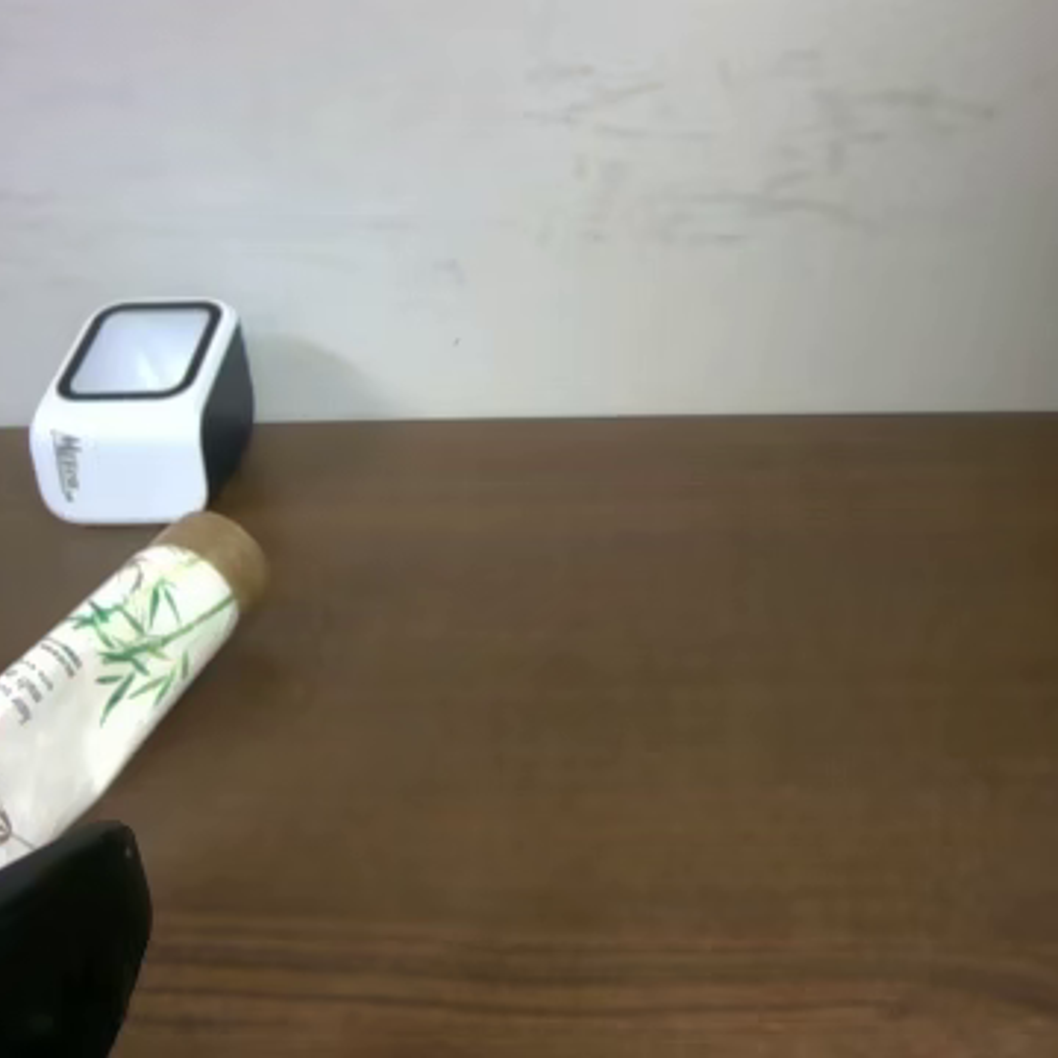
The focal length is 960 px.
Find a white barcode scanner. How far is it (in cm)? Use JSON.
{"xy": [142, 415], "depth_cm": 49.1}
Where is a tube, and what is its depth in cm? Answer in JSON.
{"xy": [7, 774], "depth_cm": 29.6}
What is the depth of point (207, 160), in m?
0.556
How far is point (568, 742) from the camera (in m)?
0.359
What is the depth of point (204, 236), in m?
0.577
